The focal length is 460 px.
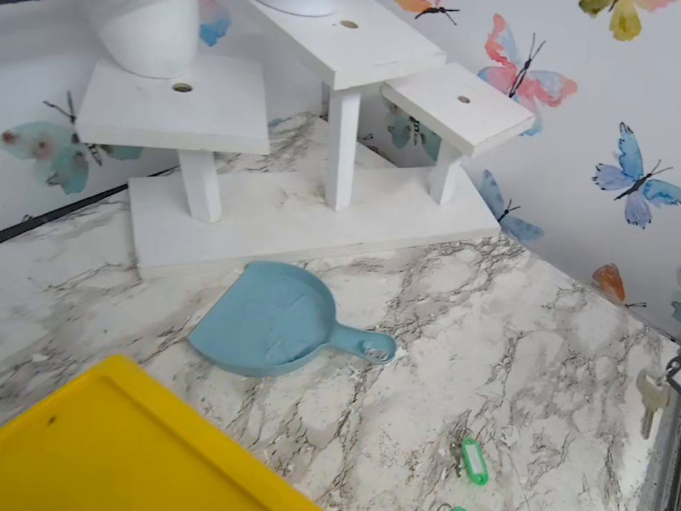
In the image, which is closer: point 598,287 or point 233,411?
point 233,411

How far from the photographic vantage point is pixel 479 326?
21.65 inches

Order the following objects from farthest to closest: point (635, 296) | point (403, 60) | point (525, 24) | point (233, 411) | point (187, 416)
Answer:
point (635, 296) → point (525, 24) → point (403, 60) → point (233, 411) → point (187, 416)

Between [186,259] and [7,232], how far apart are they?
0.187 metres

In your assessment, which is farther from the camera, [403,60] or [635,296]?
[635,296]

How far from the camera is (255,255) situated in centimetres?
58.5

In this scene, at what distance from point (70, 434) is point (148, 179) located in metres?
0.482

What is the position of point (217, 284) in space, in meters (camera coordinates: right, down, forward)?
(-0.129, 0.035, 0.567)

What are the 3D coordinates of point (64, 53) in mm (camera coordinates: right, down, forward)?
(-258, -182, 577)

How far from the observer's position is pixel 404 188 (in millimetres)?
708

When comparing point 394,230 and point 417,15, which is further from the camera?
point 417,15

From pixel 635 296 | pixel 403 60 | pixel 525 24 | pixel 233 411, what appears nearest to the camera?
pixel 233 411

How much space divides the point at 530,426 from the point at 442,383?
4.26 inches

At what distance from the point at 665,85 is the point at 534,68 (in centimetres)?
17.2

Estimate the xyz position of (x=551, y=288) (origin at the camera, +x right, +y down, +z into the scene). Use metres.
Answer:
(0.304, 0.042, 0.610)

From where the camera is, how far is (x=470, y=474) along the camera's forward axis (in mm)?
413

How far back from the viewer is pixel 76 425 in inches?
8.44

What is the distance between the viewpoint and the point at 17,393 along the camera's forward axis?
1.529 feet

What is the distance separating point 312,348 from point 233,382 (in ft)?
0.268

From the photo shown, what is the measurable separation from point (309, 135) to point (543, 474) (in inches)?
23.19

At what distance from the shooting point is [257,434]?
0.444 m

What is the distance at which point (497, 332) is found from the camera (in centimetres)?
54.8

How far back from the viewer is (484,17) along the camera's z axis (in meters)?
0.639
